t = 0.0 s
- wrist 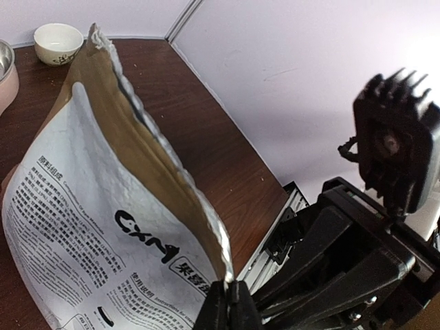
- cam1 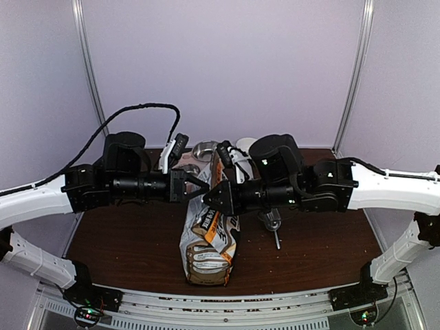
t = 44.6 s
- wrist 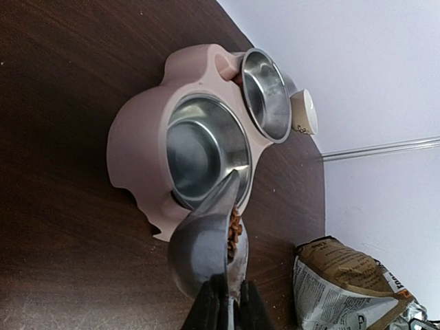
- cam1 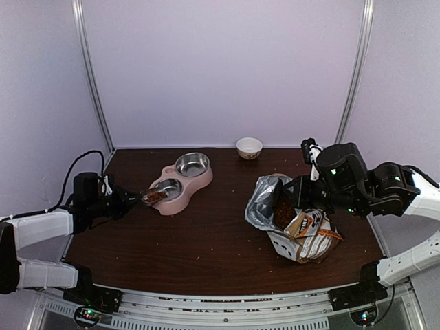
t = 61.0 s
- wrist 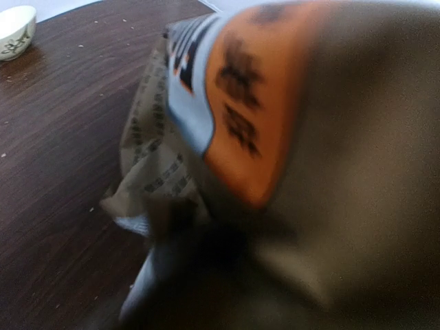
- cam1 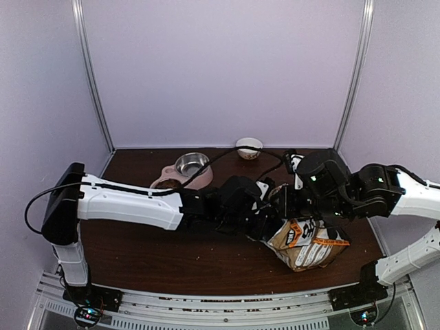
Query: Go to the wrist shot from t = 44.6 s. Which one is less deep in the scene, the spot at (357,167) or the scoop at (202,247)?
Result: Going with the scoop at (202,247).
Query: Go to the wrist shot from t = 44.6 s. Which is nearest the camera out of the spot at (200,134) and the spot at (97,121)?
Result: The spot at (97,121) is the nearer one.
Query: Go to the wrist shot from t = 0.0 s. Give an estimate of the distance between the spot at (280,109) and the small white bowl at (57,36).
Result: The distance is about 65.3 centimetres.
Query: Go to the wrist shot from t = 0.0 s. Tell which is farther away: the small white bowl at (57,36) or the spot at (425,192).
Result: That would be the small white bowl at (57,36).
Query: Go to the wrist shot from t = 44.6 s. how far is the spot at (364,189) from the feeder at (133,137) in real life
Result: They're about 93.5 centimetres apart.
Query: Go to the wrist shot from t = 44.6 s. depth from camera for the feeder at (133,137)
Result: It's about 16.3 centimetres away.
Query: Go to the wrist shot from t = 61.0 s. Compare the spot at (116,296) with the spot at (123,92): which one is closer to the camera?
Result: The spot at (116,296), by the look of it.
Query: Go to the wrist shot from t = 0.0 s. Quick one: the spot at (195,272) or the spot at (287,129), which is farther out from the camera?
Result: That would be the spot at (287,129).
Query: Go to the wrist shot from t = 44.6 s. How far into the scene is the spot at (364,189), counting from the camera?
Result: Somewhere near 83.7 centimetres.
